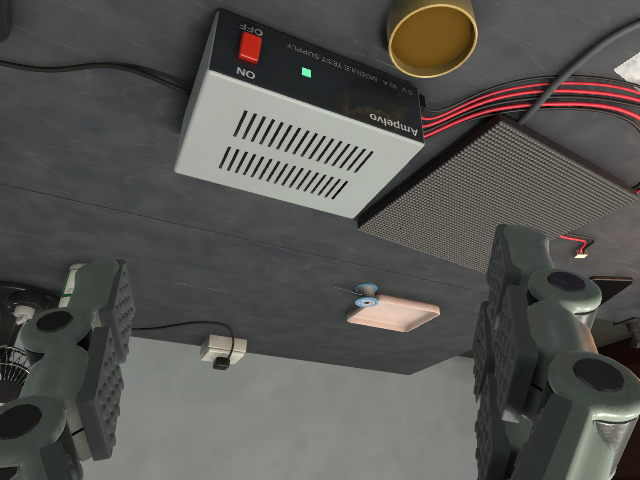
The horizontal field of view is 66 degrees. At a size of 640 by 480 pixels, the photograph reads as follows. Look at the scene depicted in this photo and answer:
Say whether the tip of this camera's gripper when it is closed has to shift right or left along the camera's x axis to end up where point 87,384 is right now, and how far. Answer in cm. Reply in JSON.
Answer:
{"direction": "left", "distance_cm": 4.3}

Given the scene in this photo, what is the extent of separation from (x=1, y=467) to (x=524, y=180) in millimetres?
586

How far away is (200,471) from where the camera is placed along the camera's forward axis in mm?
2676

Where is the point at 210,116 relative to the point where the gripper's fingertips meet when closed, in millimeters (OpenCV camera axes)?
(-88, -119, 267)

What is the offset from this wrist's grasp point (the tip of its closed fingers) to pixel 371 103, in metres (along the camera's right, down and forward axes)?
(0.049, -0.136, 0.290)

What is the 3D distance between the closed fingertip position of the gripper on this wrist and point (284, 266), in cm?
68.8

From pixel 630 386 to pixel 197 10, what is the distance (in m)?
0.428

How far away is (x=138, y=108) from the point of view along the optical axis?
0.515m

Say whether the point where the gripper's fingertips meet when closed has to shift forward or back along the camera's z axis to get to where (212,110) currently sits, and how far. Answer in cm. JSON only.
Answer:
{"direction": "forward", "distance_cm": 26.1}

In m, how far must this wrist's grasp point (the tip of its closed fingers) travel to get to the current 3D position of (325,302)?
0.827

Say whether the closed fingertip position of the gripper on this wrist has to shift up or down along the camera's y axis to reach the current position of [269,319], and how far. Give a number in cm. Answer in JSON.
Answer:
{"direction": "down", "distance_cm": 15.4}

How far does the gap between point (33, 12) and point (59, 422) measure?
1.460 feet

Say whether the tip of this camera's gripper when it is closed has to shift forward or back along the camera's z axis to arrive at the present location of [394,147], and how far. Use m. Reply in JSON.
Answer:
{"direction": "forward", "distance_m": 0.299}

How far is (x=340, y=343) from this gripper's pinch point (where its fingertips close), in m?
1.067

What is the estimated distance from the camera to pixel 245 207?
0.675 meters

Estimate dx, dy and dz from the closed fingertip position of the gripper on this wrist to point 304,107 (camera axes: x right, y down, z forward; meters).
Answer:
(-0.009, -0.124, 0.257)

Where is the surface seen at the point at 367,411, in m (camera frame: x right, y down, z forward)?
(0.315, 1.137, 3.258)

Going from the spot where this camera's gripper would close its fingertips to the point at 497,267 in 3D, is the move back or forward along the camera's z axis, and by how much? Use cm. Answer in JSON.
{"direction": "back", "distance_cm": 2.1}

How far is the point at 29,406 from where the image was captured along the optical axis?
92mm

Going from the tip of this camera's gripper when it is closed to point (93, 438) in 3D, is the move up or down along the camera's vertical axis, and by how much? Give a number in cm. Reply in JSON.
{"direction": "down", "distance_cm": 2.5}
